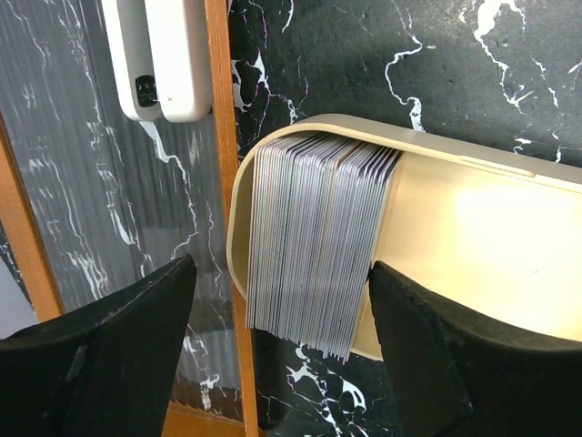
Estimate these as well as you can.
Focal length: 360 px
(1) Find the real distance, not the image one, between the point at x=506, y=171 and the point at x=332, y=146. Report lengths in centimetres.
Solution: Roughly 6.1 cm.
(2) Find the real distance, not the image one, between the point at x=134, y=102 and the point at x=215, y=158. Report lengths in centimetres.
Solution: Roughly 5.1 cm.
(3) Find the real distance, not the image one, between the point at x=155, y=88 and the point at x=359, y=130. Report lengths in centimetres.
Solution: Roughly 10.3 cm.
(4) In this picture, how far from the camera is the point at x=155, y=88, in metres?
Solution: Roughly 0.172 m.
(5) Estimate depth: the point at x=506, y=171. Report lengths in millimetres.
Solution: Roughly 120 mm.
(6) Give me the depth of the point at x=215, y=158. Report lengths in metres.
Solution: Roughly 0.202 m.
